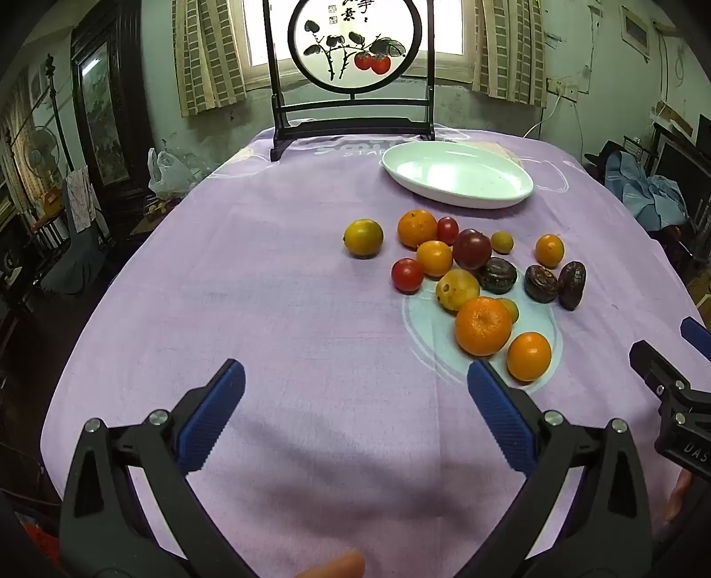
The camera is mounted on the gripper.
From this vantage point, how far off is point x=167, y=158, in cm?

86

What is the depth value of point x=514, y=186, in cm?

38

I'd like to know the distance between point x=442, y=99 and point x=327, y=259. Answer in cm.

109

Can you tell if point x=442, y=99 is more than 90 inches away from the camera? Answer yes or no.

No

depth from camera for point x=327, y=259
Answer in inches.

11

